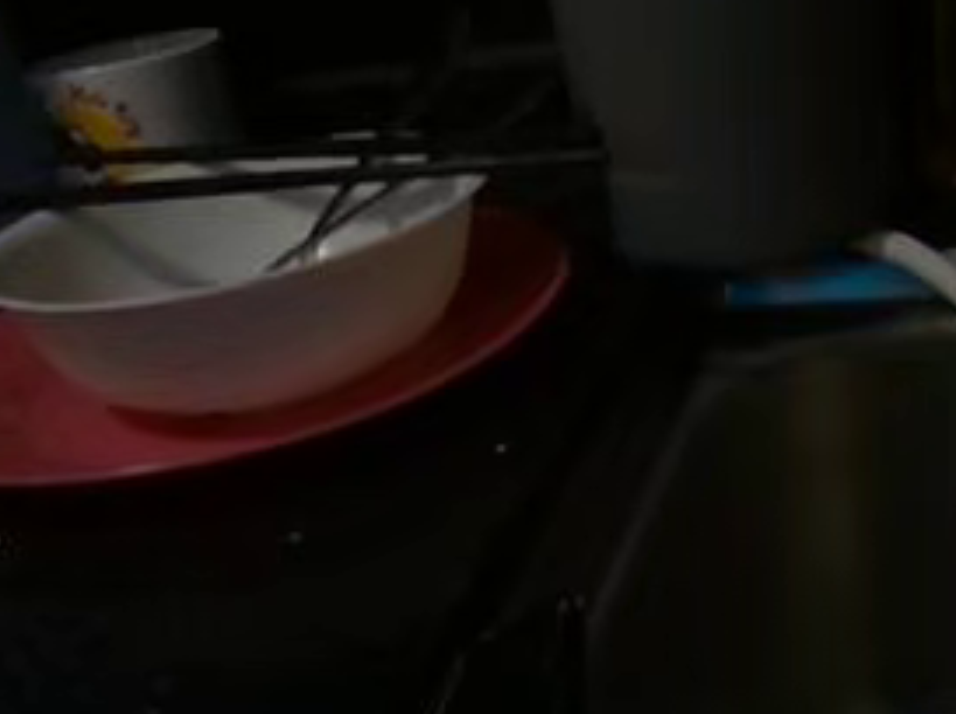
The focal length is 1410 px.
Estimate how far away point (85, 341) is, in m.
0.39
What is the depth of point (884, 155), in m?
0.49
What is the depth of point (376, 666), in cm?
29.9
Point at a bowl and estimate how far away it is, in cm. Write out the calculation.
Pixel: (159, 309)
Opposite edges: (18, 321), (455, 287)
Size in pixels = √((455 - 18)² + (321 - 287)²) = 438 px
True size ≈ 12.1 cm
Depth = focal length × true size / size in pixels = 1410 × 12.1 / 438 = 39.0 cm
